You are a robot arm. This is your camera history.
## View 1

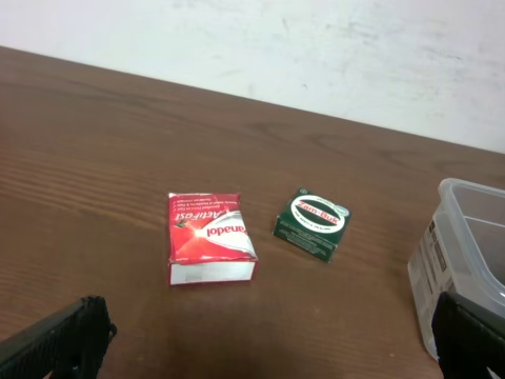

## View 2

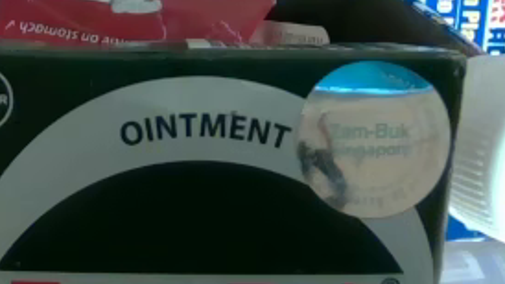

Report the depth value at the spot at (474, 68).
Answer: Approx. 10.3 cm.
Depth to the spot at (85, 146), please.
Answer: Approx. 6.6 cm.
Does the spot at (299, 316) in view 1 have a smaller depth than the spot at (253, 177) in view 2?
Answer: No.
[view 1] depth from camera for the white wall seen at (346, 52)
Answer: Approx. 53.5 cm.
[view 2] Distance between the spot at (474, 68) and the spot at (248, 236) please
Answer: Approx. 5.4 cm.
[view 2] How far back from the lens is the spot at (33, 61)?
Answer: Approx. 6.4 cm.
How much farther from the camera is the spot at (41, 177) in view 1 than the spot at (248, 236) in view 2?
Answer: 28.7 cm.
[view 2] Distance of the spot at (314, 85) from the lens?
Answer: Approx. 6.9 cm.
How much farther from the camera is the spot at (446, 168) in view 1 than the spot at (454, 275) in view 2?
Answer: 30.8 cm.
